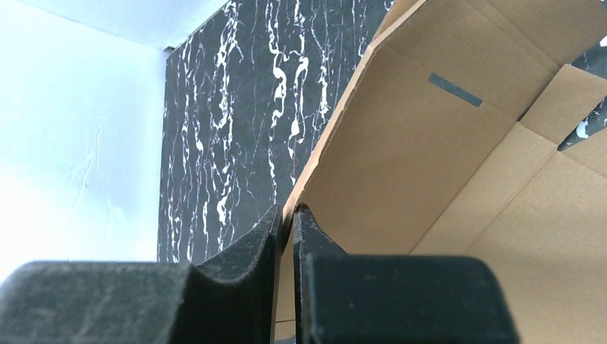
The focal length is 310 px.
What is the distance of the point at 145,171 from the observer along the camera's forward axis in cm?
67.7

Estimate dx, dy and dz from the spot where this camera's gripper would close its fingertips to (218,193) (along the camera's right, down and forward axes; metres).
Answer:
(-0.125, 0.011, 0.335)

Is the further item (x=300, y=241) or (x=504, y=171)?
(x=504, y=171)

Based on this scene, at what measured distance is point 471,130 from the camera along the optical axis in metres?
0.200

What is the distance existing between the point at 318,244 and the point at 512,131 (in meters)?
0.188

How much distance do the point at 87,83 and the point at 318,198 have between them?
667 mm

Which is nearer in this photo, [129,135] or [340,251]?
[340,251]

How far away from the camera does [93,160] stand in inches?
24.14

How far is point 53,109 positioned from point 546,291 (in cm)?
76.0

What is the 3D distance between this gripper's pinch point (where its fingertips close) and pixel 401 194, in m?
0.080

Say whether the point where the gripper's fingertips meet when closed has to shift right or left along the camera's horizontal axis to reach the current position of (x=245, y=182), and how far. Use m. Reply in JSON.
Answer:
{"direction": "left", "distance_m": 0.074}

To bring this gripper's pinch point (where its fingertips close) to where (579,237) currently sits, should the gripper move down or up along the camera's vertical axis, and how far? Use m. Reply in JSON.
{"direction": "down", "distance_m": 0.020}

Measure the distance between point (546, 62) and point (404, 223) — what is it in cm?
13.2

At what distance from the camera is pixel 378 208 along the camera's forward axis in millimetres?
185

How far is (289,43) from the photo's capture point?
0.395m

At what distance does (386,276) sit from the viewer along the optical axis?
3.3 cm

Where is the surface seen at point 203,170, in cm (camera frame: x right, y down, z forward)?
(-17.0, -0.7, 52.6)

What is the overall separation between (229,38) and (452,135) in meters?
0.427

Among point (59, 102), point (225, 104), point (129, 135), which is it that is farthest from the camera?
point (129, 135)

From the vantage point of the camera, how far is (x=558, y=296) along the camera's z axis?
0.620ft

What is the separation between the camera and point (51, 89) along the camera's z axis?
0.579 m

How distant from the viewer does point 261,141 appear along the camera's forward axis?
1.368ft

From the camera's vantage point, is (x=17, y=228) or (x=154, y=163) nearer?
(x=17, y=228)

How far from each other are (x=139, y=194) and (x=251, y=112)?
0.382m

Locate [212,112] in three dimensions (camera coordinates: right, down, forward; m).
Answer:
(-0.155, -0.105, 0.522)

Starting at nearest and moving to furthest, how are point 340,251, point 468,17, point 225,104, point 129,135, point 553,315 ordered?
point 340,251 < point 468,17 < point 553,315 < point 225,104 < point 129,135

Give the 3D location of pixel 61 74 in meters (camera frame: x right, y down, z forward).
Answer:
(-0.468, -0.193, 0.593)
